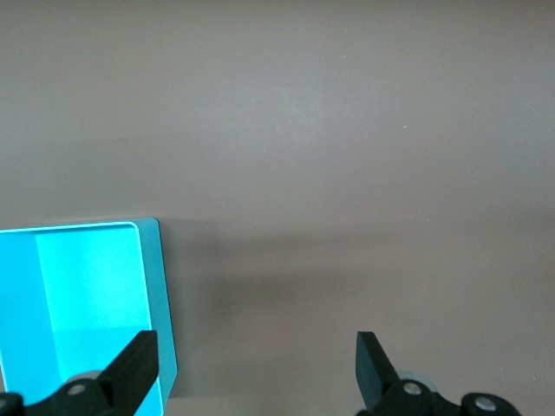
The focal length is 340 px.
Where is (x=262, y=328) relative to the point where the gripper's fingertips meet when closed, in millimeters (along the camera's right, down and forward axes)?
(-22, 149, 445)

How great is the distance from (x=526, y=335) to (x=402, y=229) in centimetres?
30.7

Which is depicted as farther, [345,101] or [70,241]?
[70,241]

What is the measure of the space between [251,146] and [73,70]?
31.8 centimetres

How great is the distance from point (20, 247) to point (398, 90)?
68.2cm

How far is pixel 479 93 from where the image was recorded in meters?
0.545

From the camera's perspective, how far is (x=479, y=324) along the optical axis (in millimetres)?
602

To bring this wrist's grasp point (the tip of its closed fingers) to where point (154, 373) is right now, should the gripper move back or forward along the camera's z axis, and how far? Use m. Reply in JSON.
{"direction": "back", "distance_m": 0.018}

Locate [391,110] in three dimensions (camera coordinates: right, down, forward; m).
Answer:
(0.183, -0.167, 0.551)

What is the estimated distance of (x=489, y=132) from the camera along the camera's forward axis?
1.817ft

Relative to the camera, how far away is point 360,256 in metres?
0.587

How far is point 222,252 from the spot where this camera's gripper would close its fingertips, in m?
0.436

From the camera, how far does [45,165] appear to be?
57.3 centimetres

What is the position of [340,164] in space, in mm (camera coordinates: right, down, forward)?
(101, -80, 565)

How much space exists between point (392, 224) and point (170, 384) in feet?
1.553

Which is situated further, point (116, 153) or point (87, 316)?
point (87, 316)

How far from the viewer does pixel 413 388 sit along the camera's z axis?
0.337ft

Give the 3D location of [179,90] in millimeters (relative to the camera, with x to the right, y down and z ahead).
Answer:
(-167, -200, 552)

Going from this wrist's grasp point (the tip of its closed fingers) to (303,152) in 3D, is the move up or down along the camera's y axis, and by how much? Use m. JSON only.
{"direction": "up", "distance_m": 0.161}

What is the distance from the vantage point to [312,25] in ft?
1.752

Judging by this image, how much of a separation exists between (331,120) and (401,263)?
275 mm

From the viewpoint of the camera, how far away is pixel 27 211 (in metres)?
0.585

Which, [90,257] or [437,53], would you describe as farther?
[90,257]

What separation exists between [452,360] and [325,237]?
33.1cm

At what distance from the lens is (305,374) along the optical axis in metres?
0.622
